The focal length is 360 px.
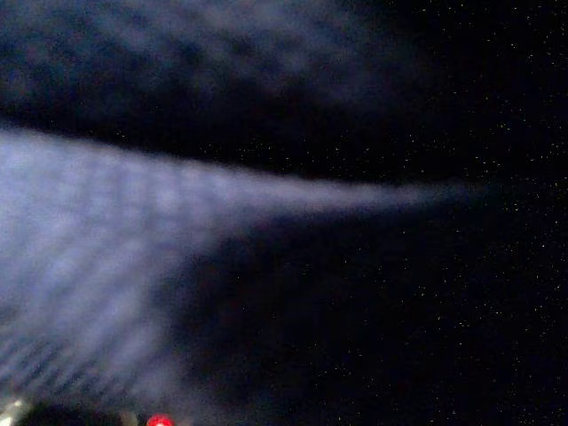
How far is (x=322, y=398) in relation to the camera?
0.03m

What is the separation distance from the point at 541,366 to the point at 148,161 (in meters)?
0.04

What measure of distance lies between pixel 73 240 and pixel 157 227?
0.69 inches

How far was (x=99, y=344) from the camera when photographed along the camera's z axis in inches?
1.30

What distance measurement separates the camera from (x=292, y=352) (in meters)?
0.03

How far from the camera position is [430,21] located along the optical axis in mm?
21

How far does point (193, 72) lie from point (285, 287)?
22 mm

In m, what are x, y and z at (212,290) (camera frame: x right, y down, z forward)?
(-0.004, 0.005, 0.022)

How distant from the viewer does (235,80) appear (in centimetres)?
3.2

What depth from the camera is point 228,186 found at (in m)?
0.03

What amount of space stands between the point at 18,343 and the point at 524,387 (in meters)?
0.04

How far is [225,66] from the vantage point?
33 mm

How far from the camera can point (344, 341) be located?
0.03m

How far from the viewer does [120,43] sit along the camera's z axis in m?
0.03

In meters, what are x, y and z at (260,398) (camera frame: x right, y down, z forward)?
(-0.002, 0.017, 0.032)

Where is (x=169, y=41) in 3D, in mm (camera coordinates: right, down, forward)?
(-10, -15, 32)
